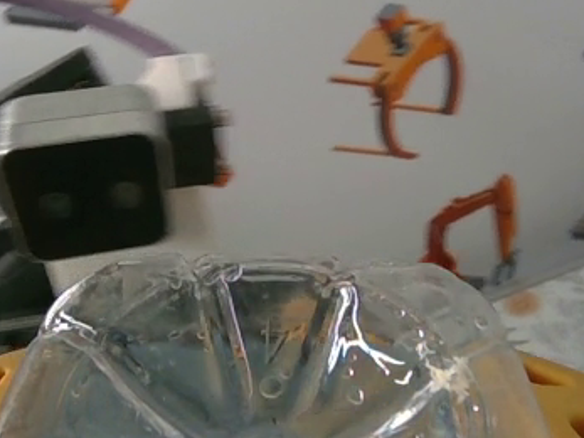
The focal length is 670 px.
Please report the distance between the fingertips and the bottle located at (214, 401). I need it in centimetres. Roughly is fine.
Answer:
about 2 centimeters
